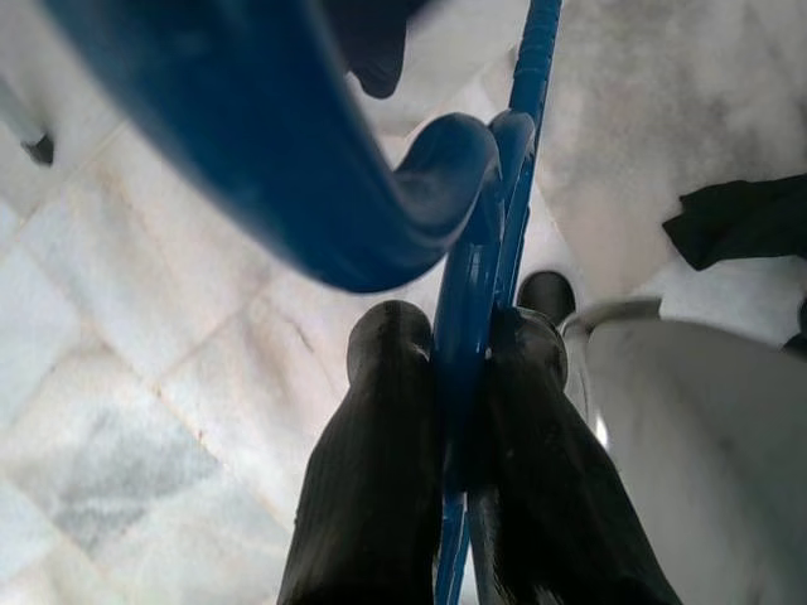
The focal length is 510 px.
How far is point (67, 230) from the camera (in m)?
0.630
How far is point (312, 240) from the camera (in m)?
0.065
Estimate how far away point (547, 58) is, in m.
0.137
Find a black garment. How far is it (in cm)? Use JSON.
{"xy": [740, 219], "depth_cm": 54.8}
